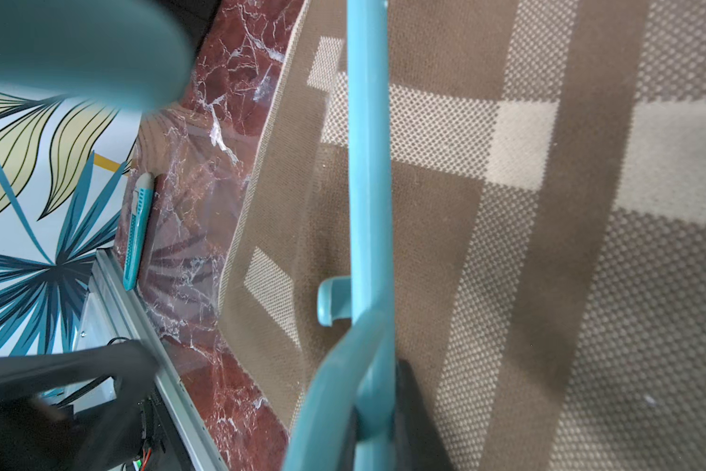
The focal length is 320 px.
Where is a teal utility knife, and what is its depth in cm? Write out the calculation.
Location: (139, 231)
Endpoints: (126, 290), (147, 172)
Apparent size = √((147 - 126)² + (290 - 172)²) = 120 px
Actual size ≈ 16.0 cm
Depth = focal length · actual size / apparent size = 320 · 16.0 / 120 = 42.7 cm
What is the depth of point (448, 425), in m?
0.138
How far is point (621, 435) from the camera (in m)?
0.103
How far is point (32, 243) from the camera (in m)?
0.493
